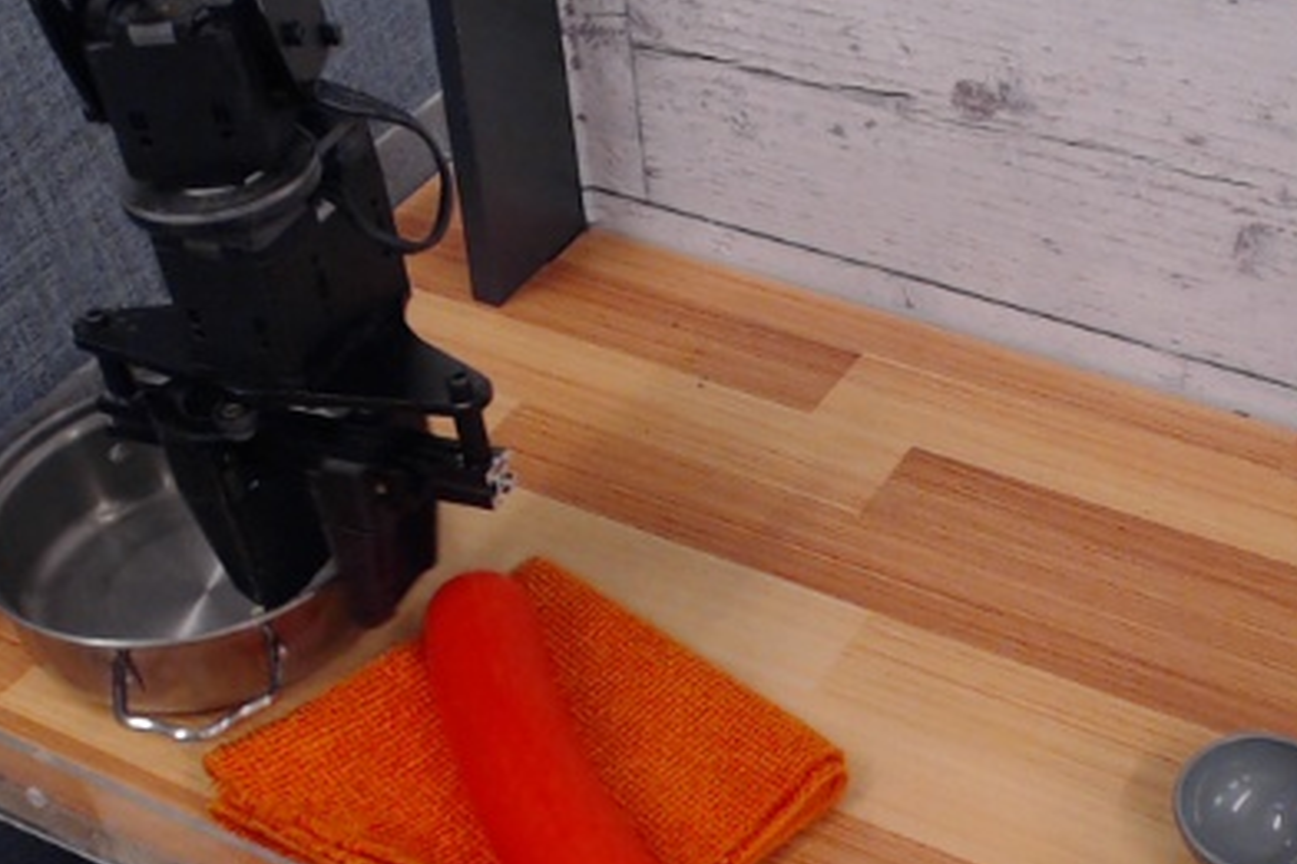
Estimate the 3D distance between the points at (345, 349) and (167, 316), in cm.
4.6
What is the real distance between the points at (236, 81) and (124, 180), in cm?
3.9
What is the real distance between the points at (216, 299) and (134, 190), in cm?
2.7
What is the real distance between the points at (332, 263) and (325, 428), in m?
0.039
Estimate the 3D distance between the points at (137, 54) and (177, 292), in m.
0.055
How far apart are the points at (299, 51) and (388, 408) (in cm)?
7.3
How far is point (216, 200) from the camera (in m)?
0.395
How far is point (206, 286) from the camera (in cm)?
41.2
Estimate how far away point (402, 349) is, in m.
0.434
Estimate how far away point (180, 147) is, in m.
0.389
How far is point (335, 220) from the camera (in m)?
0.422
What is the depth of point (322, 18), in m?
0.409
